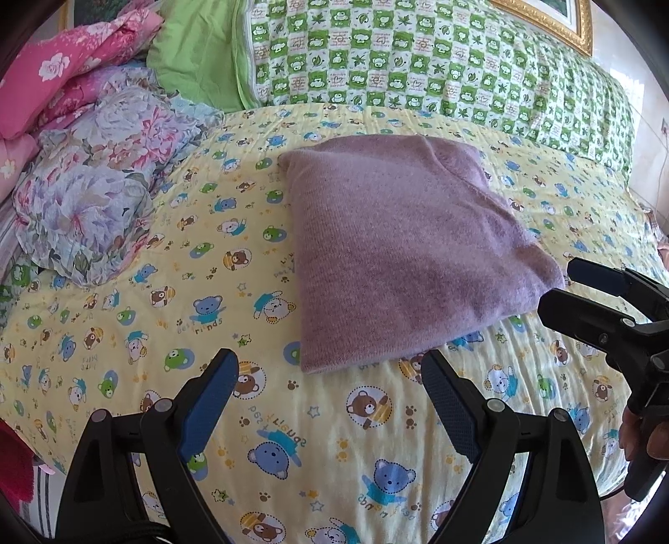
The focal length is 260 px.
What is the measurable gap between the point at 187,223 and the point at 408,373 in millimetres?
319

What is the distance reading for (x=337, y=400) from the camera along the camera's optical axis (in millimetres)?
169

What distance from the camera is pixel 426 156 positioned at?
0.269m

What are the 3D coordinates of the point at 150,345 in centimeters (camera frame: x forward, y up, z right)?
(19.2, -5.9, -16.6)

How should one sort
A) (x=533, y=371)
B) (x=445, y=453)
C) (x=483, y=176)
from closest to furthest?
(x=445, y=453), (x=533, y=371), (x=483, y=176)

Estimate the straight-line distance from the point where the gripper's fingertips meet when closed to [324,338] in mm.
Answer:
31

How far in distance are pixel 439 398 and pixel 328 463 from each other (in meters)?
0.097

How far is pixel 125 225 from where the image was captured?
0.968ft

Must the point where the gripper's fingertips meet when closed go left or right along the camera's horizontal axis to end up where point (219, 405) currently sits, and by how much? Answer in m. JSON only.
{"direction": "left", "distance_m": 0.044}

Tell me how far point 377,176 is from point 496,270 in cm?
14.0

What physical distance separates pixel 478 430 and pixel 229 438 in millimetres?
159

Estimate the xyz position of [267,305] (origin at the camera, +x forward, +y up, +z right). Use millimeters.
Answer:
(226, -22, -55)

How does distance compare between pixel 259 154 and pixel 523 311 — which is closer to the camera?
pixel 523 311

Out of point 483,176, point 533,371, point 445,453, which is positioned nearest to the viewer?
point 445,453

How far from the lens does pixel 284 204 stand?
0.318 meters

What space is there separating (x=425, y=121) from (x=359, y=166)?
311 millimetres

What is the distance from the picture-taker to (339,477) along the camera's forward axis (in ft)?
0.437

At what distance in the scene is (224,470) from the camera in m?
0.132

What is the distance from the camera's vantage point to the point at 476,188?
0.760 feet

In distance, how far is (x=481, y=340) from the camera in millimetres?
196

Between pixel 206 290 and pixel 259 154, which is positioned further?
pixel 259 154

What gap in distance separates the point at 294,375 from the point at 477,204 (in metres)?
0.232

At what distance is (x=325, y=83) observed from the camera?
0.421 meters

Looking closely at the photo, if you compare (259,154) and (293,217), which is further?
(259,154)

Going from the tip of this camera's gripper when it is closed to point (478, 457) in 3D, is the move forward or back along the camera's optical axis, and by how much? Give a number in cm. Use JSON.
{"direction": "back", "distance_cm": 7.8}

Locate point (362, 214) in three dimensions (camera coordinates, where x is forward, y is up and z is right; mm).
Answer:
(192, 51, 26)

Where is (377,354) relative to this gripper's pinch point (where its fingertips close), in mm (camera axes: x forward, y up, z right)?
(25, -11, 30)
